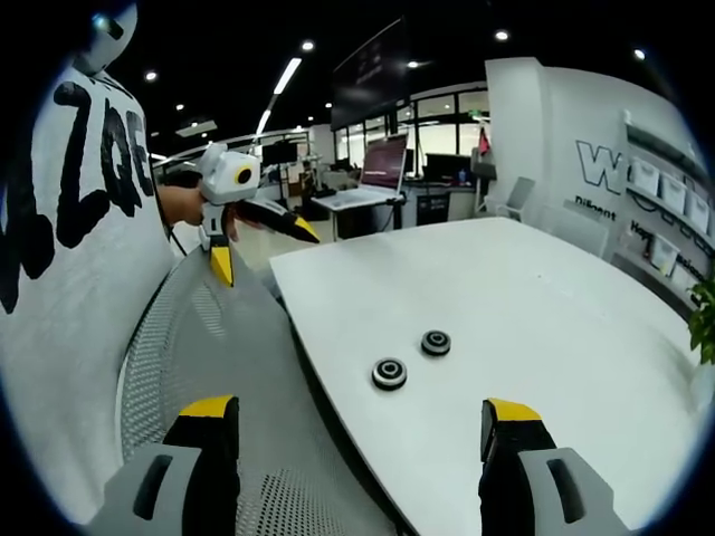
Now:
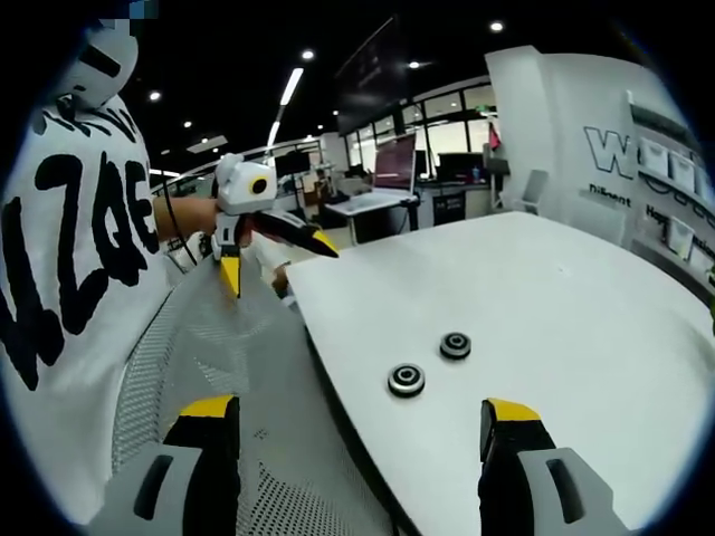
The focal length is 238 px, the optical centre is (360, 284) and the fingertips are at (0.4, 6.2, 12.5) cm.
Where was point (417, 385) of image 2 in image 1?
[399, 379]
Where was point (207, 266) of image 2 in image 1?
[197, 256]
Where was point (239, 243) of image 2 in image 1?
[226, 233]
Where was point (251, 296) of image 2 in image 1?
[241, 286]
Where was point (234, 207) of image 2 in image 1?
[219, 196]
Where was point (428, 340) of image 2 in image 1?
[409, 336]
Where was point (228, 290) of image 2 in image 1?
[221, 280]
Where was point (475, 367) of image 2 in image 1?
[455, 365]
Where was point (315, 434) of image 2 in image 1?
[303, 425]
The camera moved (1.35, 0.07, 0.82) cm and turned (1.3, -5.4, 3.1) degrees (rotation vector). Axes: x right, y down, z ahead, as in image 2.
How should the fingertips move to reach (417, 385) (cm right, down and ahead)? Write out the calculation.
Same point in image 1: (399, 379)
Lens distortion: too large to triangulate
Estimated depth ≈ 24.2 cm
Right of the camera ≈ 6.3 cm
Down from the camera ≈ 11.3 cm
From the fingertips = (right, down, depth) - fingertips = (6.3, 11.3, 24.2) - (0.4, 6.2, 12.5) = (5.9, 5.1, 11.7) cm
Is that point where the fingertips would close? no
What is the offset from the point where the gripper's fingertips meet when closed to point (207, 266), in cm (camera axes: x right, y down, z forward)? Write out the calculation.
Same point in image 1: (197, 256)
Lens distortion: too large to triangulate
Estimated depth ≈ 23.4 cm
Right of the camera ≈ -17.7 cm
Down from the camera ≈ -2.1 cm
From the fingertips = (right, down, depth) - fingertips = (-17.7, -2.1, 23.4) - (0.4, 6.2, 12.5) = (-18.1, -8.3, 10.9) cm
Is that point where the fingertips would close? no
